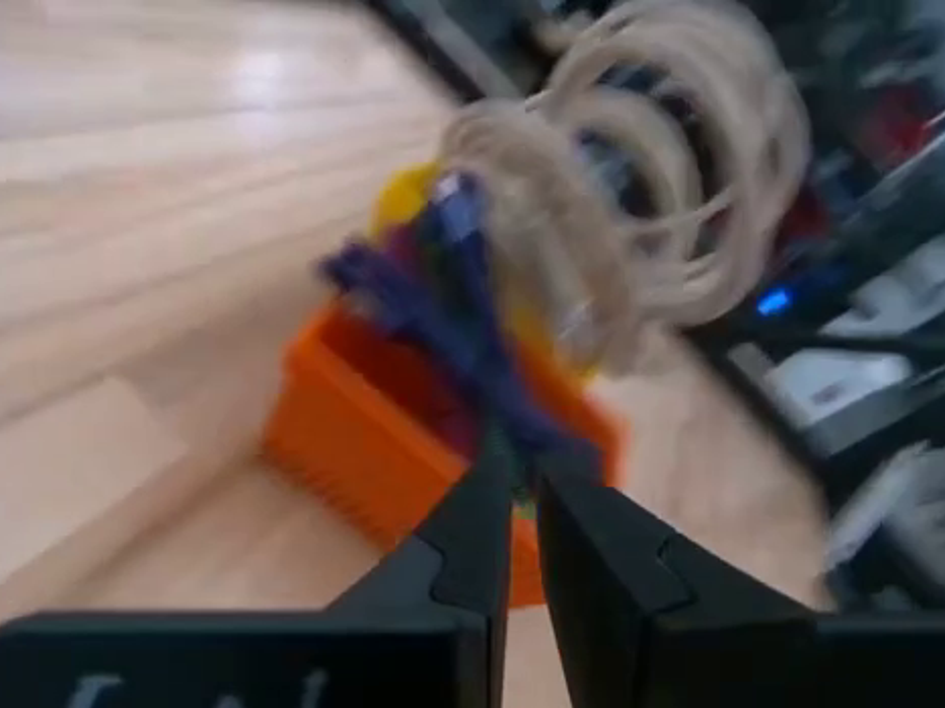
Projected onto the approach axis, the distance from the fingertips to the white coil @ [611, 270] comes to 21 cm.
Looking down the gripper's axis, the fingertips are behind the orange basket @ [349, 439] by 13 cm.
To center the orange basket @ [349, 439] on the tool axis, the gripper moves 5 cm left and 5 cm down.
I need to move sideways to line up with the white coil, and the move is 6 cm right.
